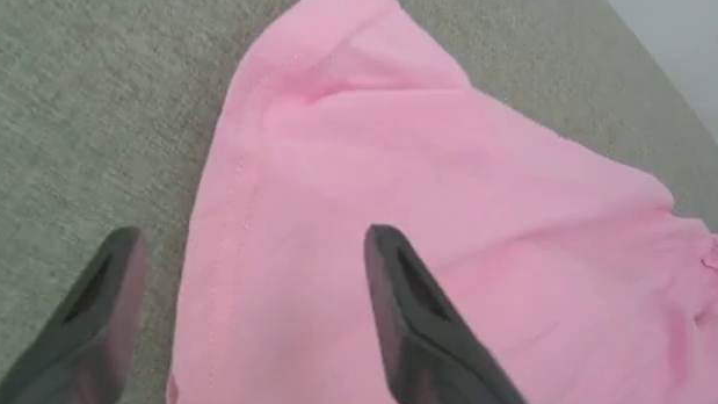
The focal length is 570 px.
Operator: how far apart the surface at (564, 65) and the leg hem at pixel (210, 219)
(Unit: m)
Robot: ~0.243 meters
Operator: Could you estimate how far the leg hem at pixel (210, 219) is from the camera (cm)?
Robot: ~15.2 centimeters
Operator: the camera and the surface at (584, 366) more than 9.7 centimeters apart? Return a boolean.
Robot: true
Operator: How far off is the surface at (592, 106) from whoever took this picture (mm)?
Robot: ~331 millimeters
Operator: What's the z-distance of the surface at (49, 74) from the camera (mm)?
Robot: ~140 millimeters
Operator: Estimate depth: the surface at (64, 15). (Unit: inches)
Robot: ~5.7 inches
